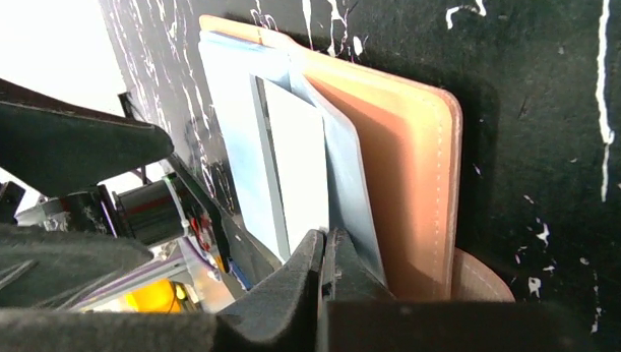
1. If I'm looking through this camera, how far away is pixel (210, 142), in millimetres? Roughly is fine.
303
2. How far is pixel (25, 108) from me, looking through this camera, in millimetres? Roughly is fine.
186
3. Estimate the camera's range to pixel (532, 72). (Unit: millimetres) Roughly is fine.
74
